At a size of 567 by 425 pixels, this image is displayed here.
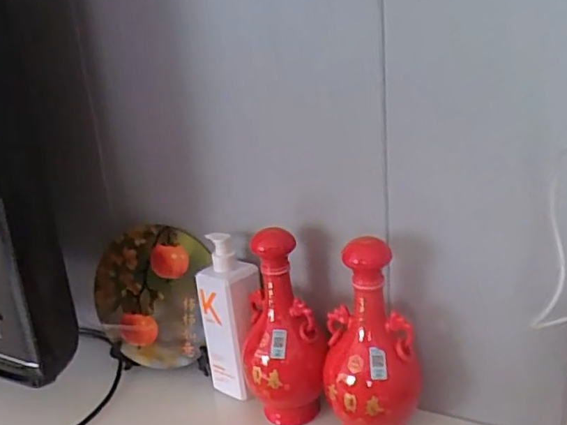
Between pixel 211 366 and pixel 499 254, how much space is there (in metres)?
0.379

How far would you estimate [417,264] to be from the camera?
22.31 inches

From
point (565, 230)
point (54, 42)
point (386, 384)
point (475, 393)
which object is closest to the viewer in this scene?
point (565, 230)

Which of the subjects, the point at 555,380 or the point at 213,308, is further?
the point at 213,308

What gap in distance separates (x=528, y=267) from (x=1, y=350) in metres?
0.580

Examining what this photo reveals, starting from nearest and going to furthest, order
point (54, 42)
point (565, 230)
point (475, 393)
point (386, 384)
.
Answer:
1. point (565, 230)
2. point (386, 384)
3. point (475, 393)
4. point (54, 42)

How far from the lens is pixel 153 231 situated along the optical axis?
0.744m

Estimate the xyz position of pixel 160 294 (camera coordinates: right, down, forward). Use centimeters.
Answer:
(-16.5, 11.0, 73.3)

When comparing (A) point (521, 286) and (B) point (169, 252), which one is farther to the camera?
(B) point (169, 252)

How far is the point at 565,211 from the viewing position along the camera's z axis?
0.484 meters

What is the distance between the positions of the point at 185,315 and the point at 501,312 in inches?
15.28

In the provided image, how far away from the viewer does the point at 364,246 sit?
20.68 inches

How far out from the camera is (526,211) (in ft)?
1.684

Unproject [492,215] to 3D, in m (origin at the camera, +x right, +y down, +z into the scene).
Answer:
(0.201, 0.003, 0.524)

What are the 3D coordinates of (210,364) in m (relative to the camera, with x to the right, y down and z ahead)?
(-0.093, 0.195, 0.699)

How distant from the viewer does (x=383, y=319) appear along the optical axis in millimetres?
557

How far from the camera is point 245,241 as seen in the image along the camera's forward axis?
0.676 meters

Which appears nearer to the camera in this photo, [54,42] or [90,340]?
[54,42]

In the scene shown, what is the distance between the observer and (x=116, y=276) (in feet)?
2.471

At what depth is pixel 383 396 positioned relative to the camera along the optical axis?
548 mm

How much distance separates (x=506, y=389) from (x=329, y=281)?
0.736 feet

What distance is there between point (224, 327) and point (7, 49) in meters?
0.519

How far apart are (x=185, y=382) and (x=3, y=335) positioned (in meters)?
0.238
